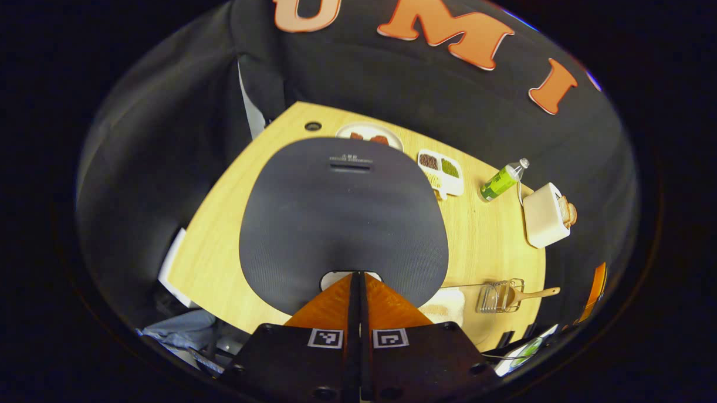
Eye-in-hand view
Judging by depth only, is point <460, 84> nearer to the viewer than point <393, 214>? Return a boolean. false
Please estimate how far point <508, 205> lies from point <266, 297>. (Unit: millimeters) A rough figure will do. 764
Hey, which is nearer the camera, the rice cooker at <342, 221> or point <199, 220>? rice cooker at <342, 221>
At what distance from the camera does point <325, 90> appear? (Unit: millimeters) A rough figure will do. 611
